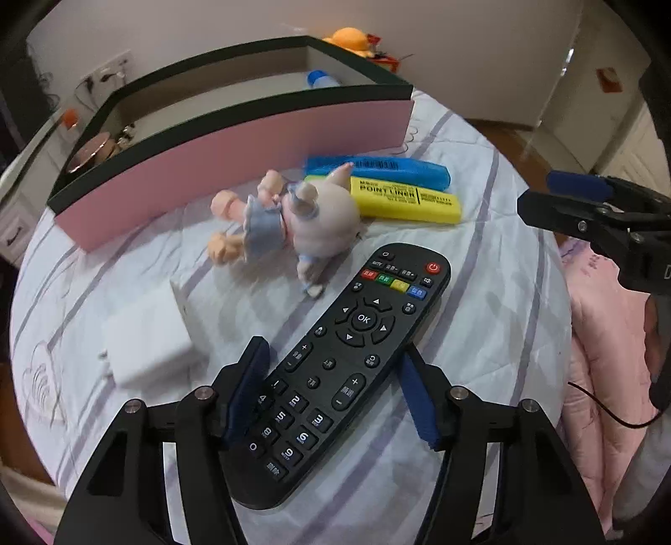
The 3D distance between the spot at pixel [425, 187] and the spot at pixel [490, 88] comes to 2.143m.
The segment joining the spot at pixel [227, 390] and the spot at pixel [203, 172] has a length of 0.134m.
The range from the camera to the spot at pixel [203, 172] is 0.145m.
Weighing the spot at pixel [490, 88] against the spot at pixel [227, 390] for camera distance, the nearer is the spot at pixel [227, 390].
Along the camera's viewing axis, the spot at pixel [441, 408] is 0.070m out.
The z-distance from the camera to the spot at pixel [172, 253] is 0.137m.
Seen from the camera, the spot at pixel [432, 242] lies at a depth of 0.147m.
